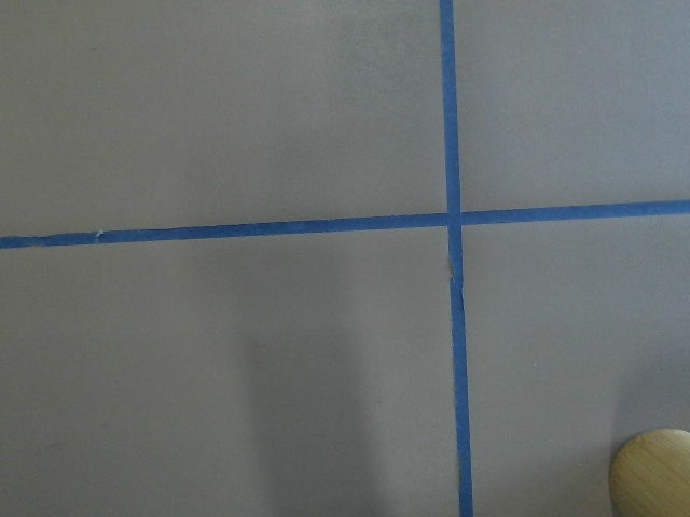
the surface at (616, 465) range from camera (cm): 36.5
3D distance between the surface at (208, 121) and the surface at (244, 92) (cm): 3.7
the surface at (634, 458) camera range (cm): 35.1
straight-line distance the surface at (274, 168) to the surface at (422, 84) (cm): 13.1
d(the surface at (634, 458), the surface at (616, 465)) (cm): 1.9
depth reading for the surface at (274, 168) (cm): 39.3
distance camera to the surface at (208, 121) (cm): 39.8
